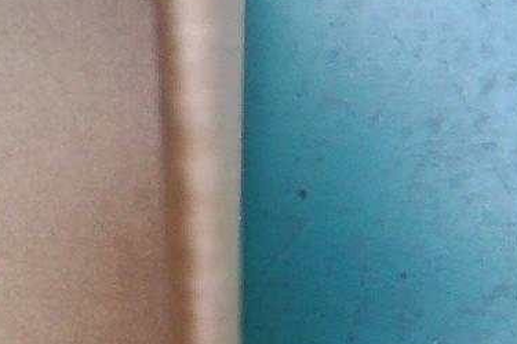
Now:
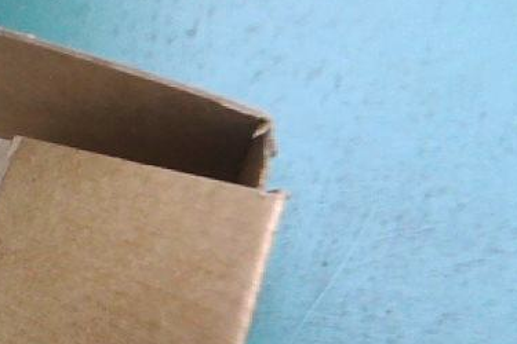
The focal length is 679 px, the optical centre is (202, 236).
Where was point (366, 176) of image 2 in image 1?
[382, 51]
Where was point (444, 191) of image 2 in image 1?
out of view
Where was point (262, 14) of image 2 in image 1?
out of view
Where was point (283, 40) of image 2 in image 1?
out of view
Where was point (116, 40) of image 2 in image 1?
out of view
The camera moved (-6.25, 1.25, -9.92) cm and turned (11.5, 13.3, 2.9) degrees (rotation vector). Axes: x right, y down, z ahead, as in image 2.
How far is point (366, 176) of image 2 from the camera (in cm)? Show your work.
Match in image 1: (382, 51)
Lens distortion: small
Without the rotation = (382, 51) rotated by (-11.5, -13.3, -2.9) degrees = (211, 191)
Parallax in x = 211 − 366 = -155 px
Pixels from centre = 211 − 202 = 9 px
Depth = (focal length × move right − pixels from centre × move ahead) ÷ parallax = (679 × (-6.25) − 9 × (-9.92)) ÷ (-155) = (-4243.75 − (-89.28)) ÷ (-155) = -4154.47 ÷ (-155) = 26.8 cm
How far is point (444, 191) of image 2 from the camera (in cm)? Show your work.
Match in image 1: out of view, so can't triangulate
Depth ≈ 27.0 cm
